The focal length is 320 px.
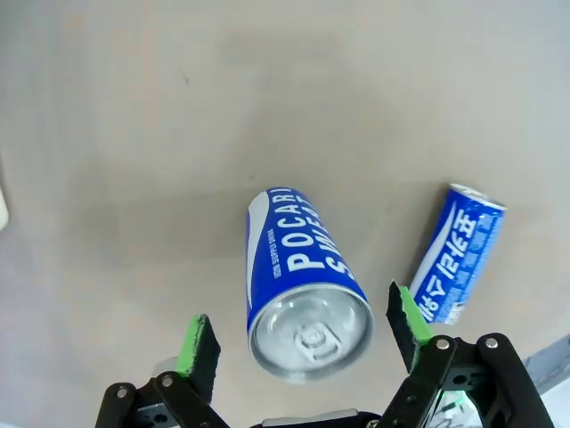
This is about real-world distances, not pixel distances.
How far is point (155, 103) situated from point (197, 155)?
4.7cm

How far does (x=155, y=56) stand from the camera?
186 millimetres

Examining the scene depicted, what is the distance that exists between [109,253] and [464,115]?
30.9 centimetres

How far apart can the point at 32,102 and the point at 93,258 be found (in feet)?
0.446

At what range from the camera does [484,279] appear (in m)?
0.294

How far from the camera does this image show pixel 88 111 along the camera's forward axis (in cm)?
19.2

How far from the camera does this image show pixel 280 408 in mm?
327

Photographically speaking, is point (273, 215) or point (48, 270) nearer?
point (273, 215)

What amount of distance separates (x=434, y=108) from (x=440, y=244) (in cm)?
10.6

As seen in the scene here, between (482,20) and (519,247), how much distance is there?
23.3 cm

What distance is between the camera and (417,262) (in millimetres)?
272

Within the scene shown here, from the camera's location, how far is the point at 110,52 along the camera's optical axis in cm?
17.9

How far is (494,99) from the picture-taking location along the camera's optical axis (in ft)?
0.732

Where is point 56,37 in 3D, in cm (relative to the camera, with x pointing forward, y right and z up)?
(16.5, -16.8, 13.3)

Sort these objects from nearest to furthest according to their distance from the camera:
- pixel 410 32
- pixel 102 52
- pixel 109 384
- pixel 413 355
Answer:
pixel 413 355 → pixel 102 52 → pixel 410 32 → pixel 109 384

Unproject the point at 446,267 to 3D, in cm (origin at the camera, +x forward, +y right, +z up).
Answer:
(22.8, 12.4, -3.7)

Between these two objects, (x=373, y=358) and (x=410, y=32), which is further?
(x=373, y=358)

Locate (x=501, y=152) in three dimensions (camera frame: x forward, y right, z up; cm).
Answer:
(24.2, 19.4, 6.0)

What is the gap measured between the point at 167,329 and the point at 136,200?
12.2cm

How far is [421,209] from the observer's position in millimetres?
252

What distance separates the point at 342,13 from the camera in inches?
7.47

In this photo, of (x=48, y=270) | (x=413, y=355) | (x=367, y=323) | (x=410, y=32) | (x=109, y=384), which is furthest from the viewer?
(x=109, y=384)

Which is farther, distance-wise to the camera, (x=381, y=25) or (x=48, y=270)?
(x=48, y=270)
